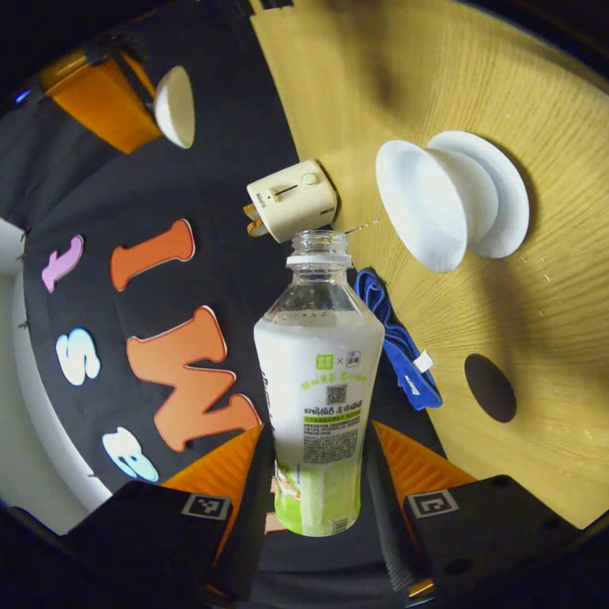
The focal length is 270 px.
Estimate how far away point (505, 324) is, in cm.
19.0
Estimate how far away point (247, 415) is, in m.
0.566
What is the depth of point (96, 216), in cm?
63.8
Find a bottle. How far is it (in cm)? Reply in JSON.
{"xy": [320, 332], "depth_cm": 9.5}
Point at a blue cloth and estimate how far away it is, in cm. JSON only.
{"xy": [399, 348], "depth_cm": 49.0}
